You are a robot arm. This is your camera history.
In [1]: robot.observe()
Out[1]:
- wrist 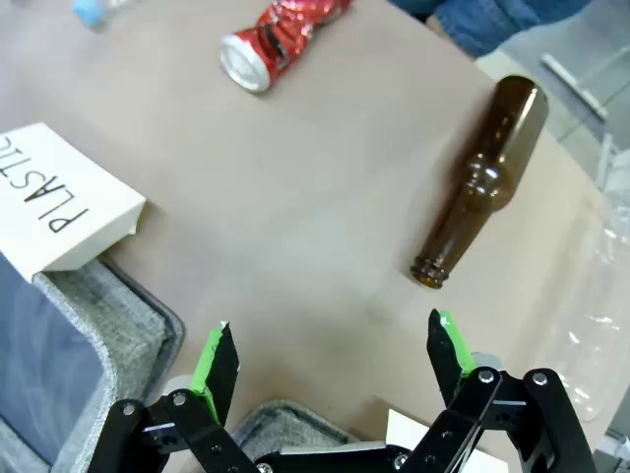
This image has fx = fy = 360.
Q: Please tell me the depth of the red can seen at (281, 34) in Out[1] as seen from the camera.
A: 229 mm.
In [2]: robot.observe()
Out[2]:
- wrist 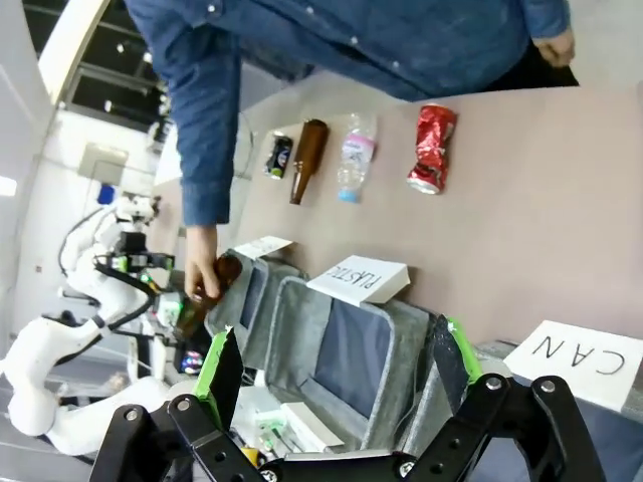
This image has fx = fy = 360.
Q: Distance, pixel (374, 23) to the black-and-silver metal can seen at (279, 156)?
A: 549 mm.
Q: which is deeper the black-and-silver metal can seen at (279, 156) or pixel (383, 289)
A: The black-and-silver metal can seen at (279, 156).
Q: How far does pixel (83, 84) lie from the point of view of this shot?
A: 3805 mm.
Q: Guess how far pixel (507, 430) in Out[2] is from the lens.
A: 92 mm.
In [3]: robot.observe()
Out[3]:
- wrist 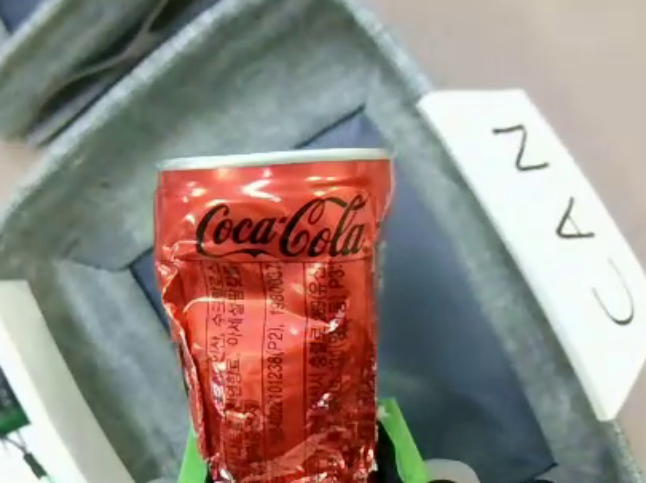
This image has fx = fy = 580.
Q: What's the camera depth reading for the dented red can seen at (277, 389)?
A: 111 mm.
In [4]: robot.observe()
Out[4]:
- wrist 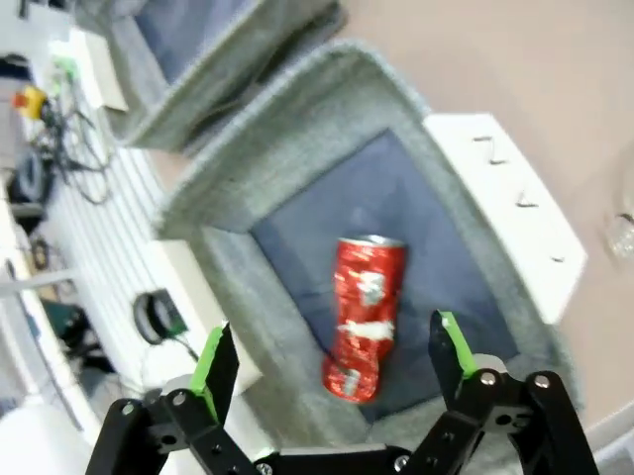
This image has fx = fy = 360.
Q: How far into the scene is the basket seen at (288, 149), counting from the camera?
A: 288 mm.
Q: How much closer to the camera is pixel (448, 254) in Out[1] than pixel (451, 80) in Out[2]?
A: 264 mm.
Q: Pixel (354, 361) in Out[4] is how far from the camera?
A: 268 mm.
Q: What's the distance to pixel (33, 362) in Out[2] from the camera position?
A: 612 mm.
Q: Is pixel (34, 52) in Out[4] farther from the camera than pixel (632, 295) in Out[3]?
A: Yes.
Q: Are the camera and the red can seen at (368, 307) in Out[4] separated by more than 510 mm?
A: No.
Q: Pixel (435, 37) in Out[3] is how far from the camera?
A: 291 mm.
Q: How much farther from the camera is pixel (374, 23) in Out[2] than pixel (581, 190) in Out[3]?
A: 156 mm.
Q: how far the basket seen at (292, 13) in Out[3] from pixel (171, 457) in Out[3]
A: 239 mm.
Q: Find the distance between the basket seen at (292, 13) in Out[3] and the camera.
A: 230 mm.
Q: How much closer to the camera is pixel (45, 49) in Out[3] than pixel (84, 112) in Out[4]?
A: 345 mm.
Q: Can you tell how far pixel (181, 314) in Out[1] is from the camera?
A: 241 mm.
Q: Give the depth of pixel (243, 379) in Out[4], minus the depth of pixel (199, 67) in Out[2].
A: -239 mm.
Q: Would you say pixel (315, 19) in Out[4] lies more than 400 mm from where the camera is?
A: No.
